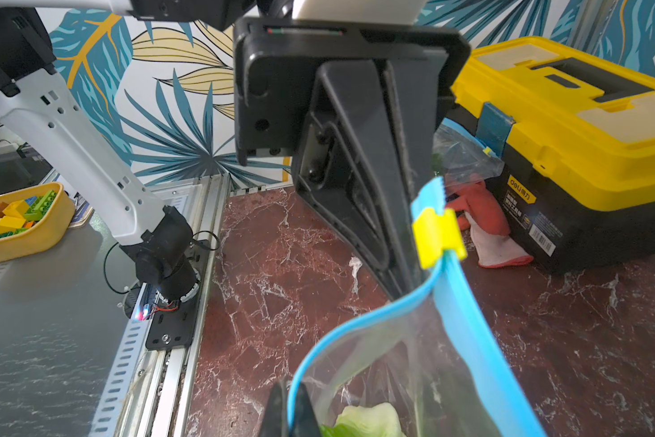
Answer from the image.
The yellow toolbox at <588, 137> lies ahead of the gripper tips, along the gripper axis, by 27 centimetres.
In the plane normal to the approach direction, the tool must move to align with the yellow slider at <438, 237> by 4 centimetres right and 5 centimetres up.
The left/right gap between the gripper fingers and the yellow toolbox at <588, 137> measures 32 centimetres right.
The yellow slider at <438, 237> is at a depth of 8 centimetres.
